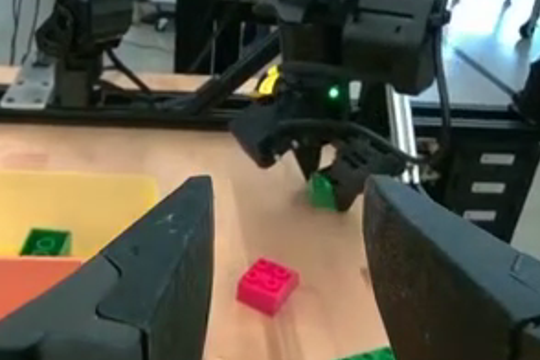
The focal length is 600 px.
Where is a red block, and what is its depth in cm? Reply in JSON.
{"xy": [267, 285], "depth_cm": 44.8}
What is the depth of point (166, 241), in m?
0.08
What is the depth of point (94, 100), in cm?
71.5
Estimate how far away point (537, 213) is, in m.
2.30
